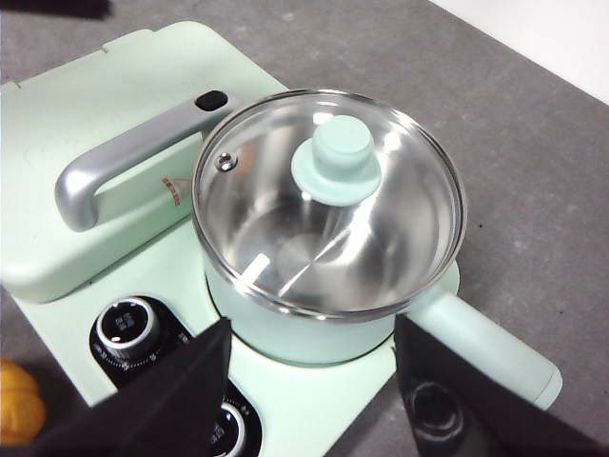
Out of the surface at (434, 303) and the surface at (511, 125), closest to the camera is the surface at (434, 303).
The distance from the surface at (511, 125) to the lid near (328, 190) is 15 inches.
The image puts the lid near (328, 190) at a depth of 9 inches.
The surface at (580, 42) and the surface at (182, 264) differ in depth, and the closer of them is the surface at (182, 264).
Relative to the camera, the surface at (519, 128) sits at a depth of 20 inches.
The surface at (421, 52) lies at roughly 23 inches from the camera.
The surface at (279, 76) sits 20 inches from the camera.
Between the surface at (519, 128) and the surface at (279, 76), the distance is 12 inches.
